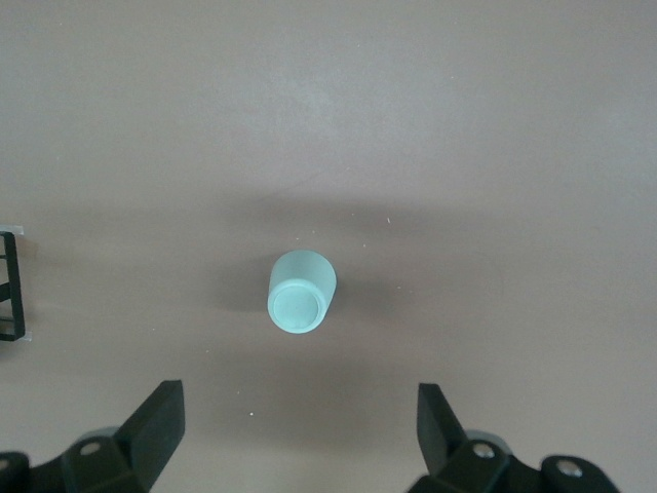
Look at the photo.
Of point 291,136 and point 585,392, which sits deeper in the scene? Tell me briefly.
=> Ranking point 291,136 and point 585,392 by depth, the farther comes out as point 585,392.
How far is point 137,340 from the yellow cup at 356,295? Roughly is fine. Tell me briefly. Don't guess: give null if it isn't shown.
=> null
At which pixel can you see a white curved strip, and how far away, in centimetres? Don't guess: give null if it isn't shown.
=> null
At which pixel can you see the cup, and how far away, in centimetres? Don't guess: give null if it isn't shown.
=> 299,293, 38 cm
